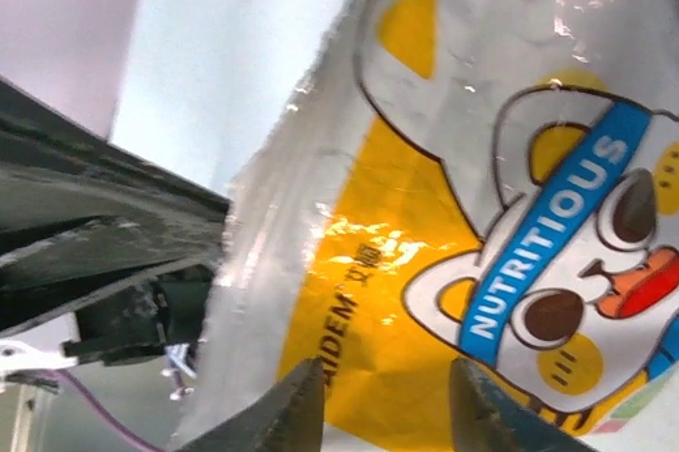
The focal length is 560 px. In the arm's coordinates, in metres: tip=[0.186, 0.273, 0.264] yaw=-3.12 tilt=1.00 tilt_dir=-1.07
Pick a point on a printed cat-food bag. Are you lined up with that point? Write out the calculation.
Printed cat-food bag: pixel (524, 180)
Going straight down, the gripper lands at: (486, 346)
Offset right in the image ≈ 0.023 m
Offset up in the image ≈ 0.054 m
Image right, in the arm's axes = (cos(yaw), sin(yaw)) = (cos(-3.12), sin(-3.12)) = (-1.000, -0.022)
Image up, in the arm's axes = (-sin(yaw), cos(yaw)) = (0.022, -1.000)
Move = offset right × image right + offset up × image up = 0.023 × (-1.000, -0.022) + 0.054 × (0.022, -1.000) = (-0.022, -0.055) m
Target = tip + move = (0.186, 0.273) + (-0.022, -0.055) = (0.164, 0.218) m
Distance to move = √((-0.022)² + (-0.055)²) = 0.059 m
Lined up (within 0.02 m)? 0.059 ≥ 0.02, so no
